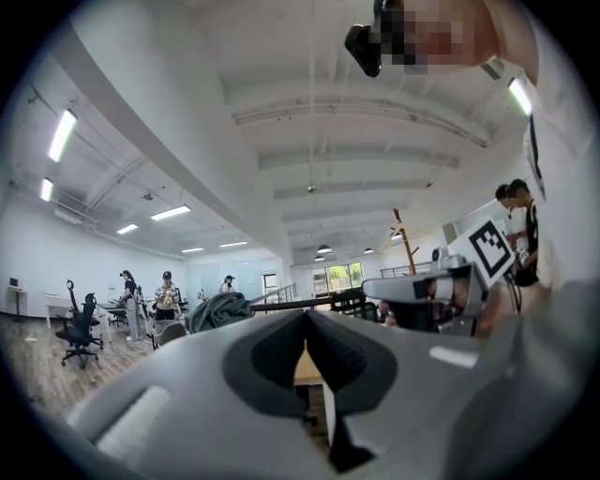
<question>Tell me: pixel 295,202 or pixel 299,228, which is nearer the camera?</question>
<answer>Pixel 295,202</answer>
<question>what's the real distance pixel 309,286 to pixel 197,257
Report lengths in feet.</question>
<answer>About 17.0 ft</answer>
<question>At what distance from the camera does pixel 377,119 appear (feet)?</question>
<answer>About 6.1 ft</answer>
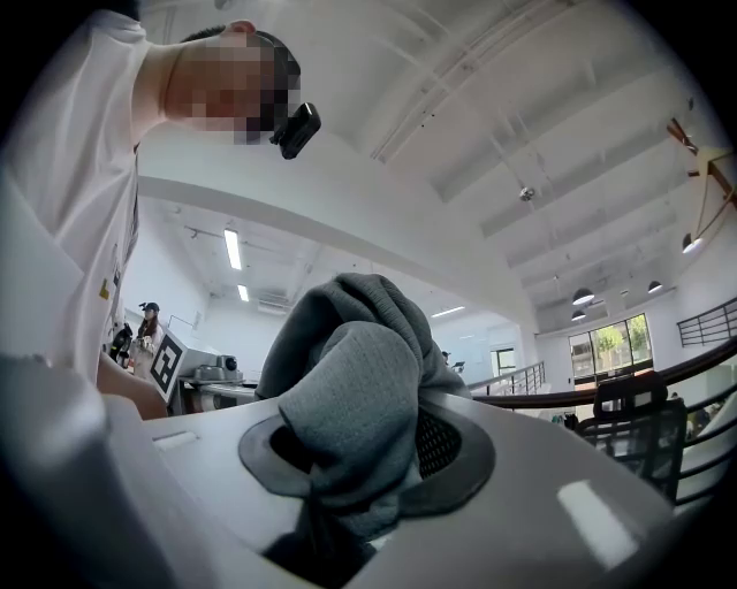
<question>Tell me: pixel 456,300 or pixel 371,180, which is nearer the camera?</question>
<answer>Pixel 371,180</answer>
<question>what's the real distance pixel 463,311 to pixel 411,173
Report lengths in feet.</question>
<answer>About 13.9 ft</answer>
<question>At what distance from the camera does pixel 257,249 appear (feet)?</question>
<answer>About 10.6 ft</answer>
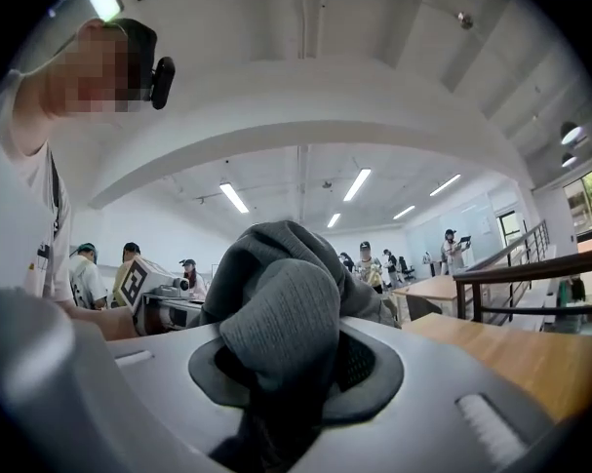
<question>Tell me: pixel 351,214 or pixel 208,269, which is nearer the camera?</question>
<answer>Pixel 208,269</answer>
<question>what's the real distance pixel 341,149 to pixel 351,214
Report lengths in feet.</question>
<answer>About 9.2 ft</answer>
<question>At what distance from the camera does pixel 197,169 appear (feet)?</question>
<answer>About 8.0 ft</answer>
